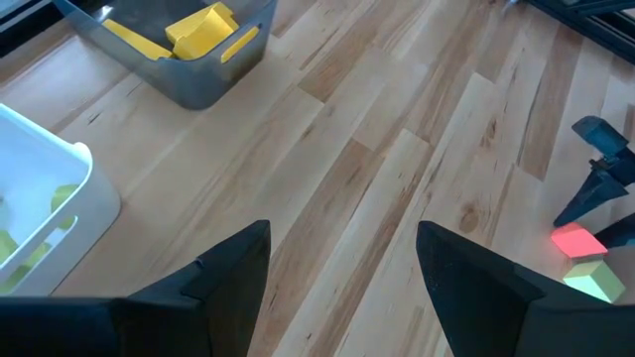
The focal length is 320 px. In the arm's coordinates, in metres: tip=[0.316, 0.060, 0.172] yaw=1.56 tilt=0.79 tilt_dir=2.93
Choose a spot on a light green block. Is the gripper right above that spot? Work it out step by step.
Light green block: pixel (591, 278)
Where the gripper would land: (291, 289)
Error right in the image ≈ 0.285 m
Error up in the image ≈ 0.012 m
Image right, in the arm's axes = (cos(yaw), sin(yaw)) = (cos(1.56), sin(1.56)) = (0.011, 1.000)
Image up, in the arm's axes = (-sin(yaw), cos(yaw)) = (-1.000, 0.011)
Move = error right * image right + error up * image up = 0.285 * (0.011, 1.000) + 0.012 * (-1.000, 0.011) = (-0.009, 0.285) m
New position = tip + move = (0.316, 0.060) + (-0.009, 0.285) = (0.307, 0.345) m
Length of the move = sqrt((-0.009)^2 + 0.285^2) = 0.285 m
Lined up (within 0.02 m)? 0.285 >= 0.02, so no
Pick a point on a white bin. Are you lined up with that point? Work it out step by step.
White bin: pixel (45, 164)
Where the gripper would land: (291, 289)
Error right in the image ≈ -0.213 m
Error up in the image ≈ 0.096 m
Image right, in the arm's axes = (cos(yaw), sin(yaw)) = (cos(1.56), sin(1.56)) = (0.011, 1.000)
Image up, in the arm's axes = (-sin(yaw), cos(yaw)) = (-1.000, 0.011)
Move = error right * image right + error up * image up = -0.213 * (0.011, 1.000) + 0.096 * (-1.000, 0.011) = (-0.098, -0.212) m
New position = tip + move = (0.316, 0.060) + (-0.098, -0.212) = (0.218, -0.152) m
Length of the move = sqrt((-0.098)^2 + (-0.212)^2) = 0.234 m
Lined up (within 0.02 m)? 0.234 >= 0.02, so no
